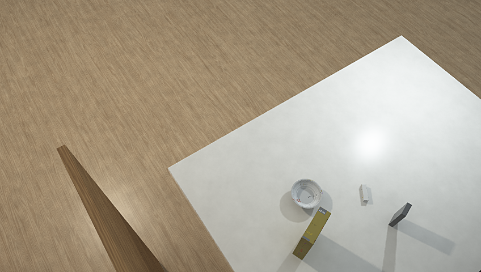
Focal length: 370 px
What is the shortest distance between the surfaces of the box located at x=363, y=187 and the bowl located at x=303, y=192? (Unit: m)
0.130
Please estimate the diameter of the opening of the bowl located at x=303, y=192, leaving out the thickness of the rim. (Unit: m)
0.090
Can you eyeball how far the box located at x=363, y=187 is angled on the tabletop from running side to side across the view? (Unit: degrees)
88
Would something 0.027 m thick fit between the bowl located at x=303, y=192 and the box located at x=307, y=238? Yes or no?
yes
